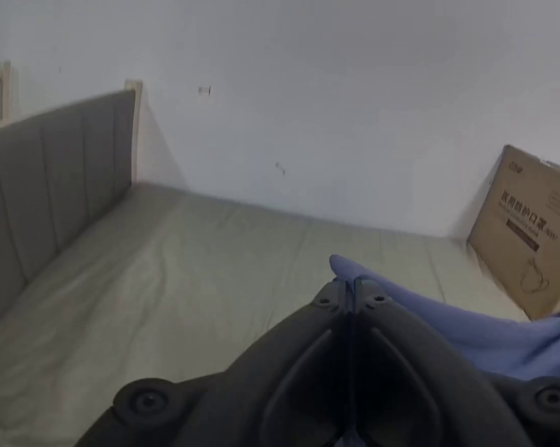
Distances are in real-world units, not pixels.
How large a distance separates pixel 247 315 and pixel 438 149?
35.94 inches

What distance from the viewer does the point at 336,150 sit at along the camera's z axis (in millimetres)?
1030

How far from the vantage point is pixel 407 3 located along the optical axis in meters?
0.725

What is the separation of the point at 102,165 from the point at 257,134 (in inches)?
21.79

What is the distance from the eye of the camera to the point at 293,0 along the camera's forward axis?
77.0 centimetres

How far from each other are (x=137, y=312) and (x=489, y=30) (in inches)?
56.79

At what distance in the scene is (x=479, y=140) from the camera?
3.128 ft

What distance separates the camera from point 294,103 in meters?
0.954

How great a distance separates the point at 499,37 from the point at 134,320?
148.1 centimetres

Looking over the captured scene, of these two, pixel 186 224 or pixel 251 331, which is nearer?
pixel 251 331

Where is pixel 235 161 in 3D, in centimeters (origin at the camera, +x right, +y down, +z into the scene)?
(-17.2, -22.8, 108.0)

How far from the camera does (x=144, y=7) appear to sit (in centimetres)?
80.6

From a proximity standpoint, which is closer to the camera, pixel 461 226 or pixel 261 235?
pixel 261 235

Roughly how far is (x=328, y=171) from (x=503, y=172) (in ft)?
2.551

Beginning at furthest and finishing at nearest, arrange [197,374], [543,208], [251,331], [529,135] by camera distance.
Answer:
1. [529,135]
2. [543,208]
3. [251,331]
4. [197,374]

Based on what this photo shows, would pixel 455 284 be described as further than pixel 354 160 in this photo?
No

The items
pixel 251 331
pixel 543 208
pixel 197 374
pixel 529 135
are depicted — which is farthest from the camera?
pixel 529 135

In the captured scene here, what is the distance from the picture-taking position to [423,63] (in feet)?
2.722

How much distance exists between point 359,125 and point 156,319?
2.892 ft

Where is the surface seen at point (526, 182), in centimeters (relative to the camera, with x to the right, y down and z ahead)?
(94.7, -12.0, 83.7)

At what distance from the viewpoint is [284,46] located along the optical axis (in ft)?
2.811

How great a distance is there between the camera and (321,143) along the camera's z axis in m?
1.021

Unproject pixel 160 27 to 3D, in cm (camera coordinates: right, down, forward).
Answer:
(-47.9, -66.4, 84.4)
